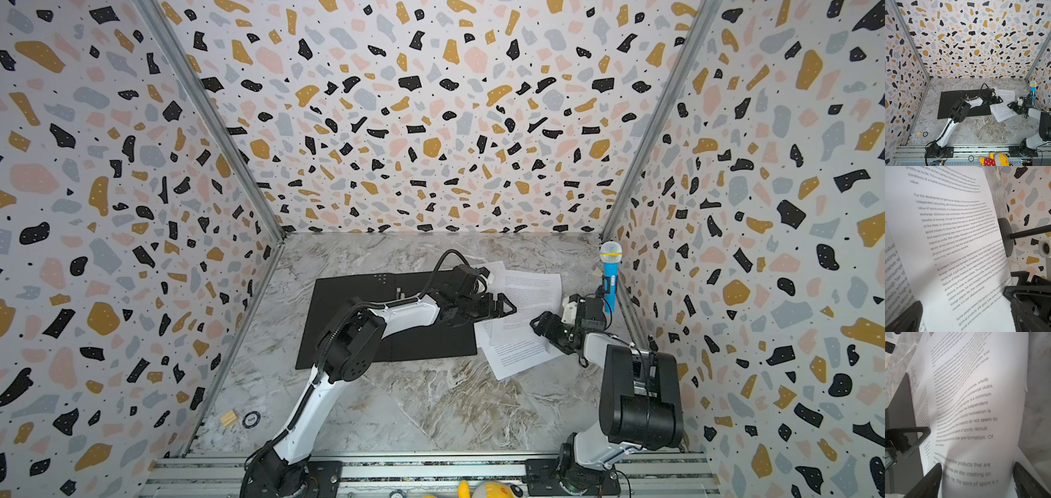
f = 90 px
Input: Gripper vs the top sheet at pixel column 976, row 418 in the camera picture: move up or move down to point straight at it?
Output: up
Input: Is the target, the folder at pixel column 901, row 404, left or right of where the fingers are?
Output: left
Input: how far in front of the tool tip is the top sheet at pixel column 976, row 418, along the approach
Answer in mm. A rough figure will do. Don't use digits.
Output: sixteen millimetres
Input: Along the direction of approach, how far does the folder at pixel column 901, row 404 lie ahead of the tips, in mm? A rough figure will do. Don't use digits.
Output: two hundred sixteen millimetres
